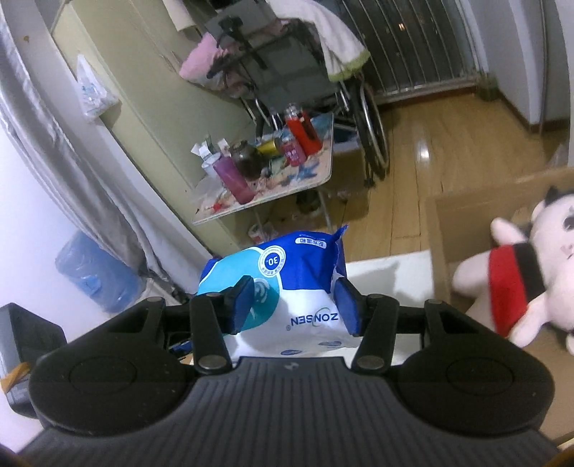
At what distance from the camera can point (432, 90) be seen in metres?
1.78

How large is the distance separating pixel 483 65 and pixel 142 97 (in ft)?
7.76

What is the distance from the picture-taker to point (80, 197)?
84.6cm

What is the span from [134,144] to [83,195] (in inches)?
15.56

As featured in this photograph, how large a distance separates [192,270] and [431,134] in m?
1.71

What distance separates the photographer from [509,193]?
0.21 metres

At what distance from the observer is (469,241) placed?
0.895 feet

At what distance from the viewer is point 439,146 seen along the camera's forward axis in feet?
4.72

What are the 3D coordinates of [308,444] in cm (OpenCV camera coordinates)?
(0.3, 3.9, 3.5)

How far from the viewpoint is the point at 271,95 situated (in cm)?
135.7

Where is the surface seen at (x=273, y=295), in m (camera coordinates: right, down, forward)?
(-0.009, 0.038, 0.138)

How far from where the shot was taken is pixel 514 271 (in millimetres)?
188

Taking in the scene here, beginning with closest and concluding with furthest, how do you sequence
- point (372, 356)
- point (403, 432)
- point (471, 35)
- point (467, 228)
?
1. point (403, 432)
2. point (372, 356)
3. point (467, 228)
4. point (471, 35)

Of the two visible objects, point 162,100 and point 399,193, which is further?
point 399,193

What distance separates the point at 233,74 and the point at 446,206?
1.33 metres

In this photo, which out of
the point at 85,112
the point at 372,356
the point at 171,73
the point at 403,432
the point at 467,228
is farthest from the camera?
the point at 171,73

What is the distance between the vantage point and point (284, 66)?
118.1 centimetres

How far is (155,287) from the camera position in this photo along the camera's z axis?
1.17 m

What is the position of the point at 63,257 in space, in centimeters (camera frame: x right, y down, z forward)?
(-98.8, 15.0, 84.8)

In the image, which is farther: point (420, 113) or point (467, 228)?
point (420, 113)

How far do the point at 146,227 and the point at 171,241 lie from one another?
0.17 meters

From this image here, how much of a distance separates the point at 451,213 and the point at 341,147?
1708 mm

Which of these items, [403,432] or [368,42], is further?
[368,42]
